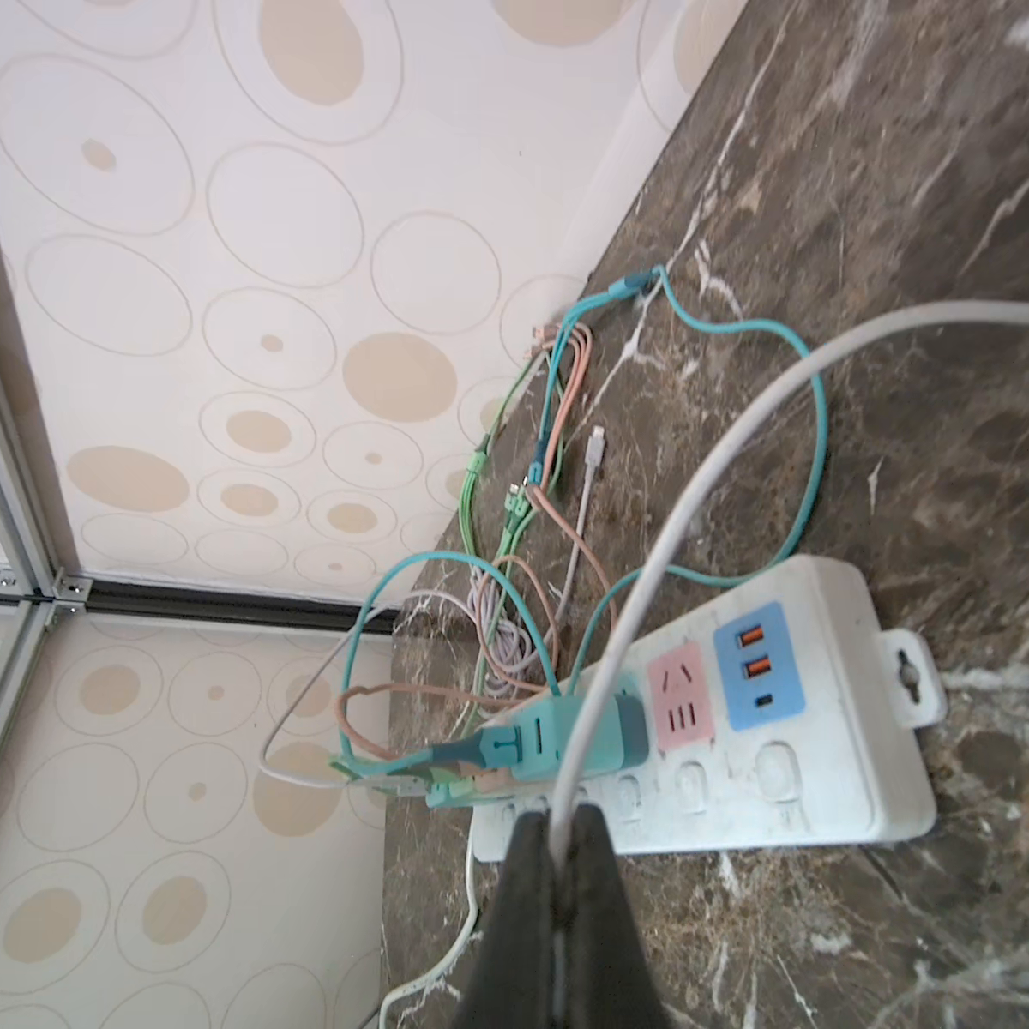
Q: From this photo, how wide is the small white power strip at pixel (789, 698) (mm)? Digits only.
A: 108
